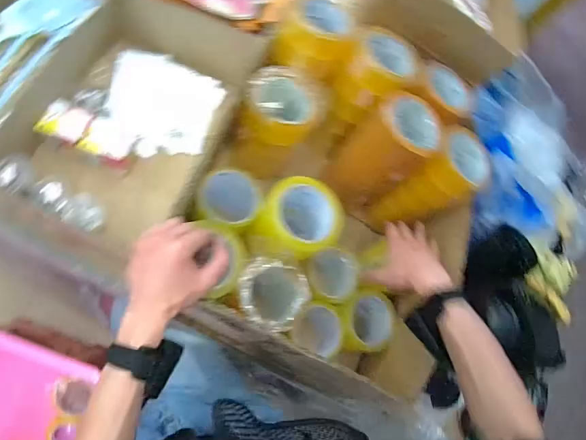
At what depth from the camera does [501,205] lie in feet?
1.94

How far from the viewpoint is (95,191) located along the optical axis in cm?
60.7

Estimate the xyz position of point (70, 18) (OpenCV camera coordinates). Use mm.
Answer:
(-368, -390, 633)

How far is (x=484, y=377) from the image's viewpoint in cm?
35.4

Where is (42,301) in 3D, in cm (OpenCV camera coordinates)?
(-73.1, 23.1, 106.5)

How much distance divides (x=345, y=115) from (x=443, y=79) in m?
0.16

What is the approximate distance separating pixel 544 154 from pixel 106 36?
0.74 meters

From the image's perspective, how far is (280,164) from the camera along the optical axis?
689 mm

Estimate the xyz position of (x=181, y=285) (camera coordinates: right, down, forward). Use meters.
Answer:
(-0.107, 0.064, 0.394)

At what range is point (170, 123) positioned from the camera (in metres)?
0.68

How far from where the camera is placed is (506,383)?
0.35 metres

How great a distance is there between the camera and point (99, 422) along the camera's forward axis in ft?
1.07

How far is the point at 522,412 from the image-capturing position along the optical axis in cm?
32.8

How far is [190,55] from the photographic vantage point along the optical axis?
687 millimetres

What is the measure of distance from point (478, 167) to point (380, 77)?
181 mm
